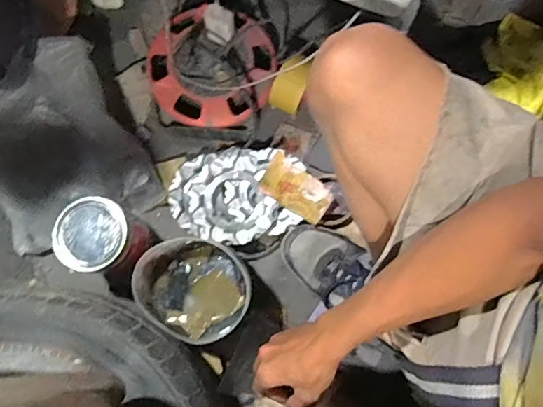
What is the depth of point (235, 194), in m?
0.741
